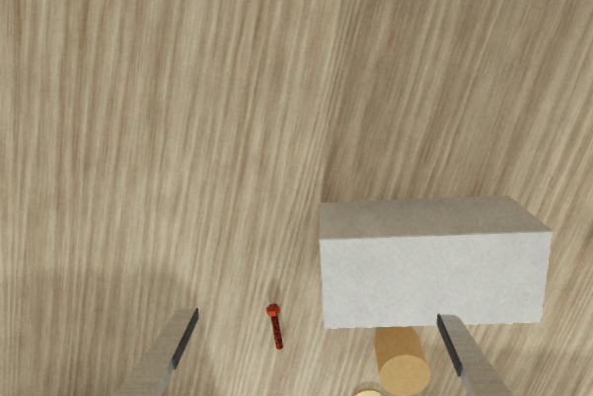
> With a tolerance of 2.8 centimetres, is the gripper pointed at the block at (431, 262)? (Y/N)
N
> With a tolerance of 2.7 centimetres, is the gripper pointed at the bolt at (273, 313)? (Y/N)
N
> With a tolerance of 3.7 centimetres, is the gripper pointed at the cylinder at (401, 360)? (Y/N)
N
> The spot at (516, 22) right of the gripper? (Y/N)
Y
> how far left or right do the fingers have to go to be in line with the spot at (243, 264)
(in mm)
left: 40 millimetres
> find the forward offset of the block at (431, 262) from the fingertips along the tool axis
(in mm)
29 millimetres
